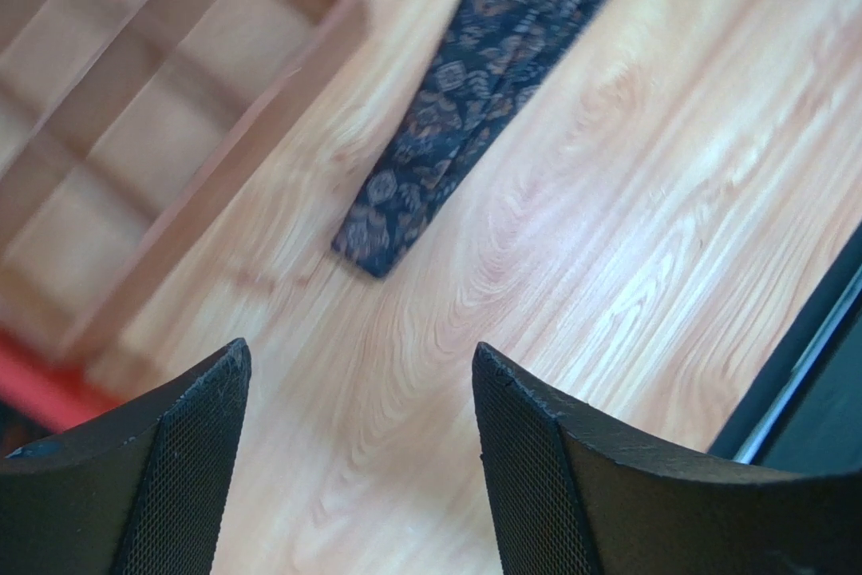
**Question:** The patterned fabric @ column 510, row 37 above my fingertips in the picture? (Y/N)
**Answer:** Y

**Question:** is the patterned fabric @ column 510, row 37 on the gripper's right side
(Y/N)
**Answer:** Y

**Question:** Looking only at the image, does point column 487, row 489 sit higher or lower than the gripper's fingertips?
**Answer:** lower

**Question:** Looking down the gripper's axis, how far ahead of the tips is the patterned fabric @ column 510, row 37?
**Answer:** about 24.1 cm

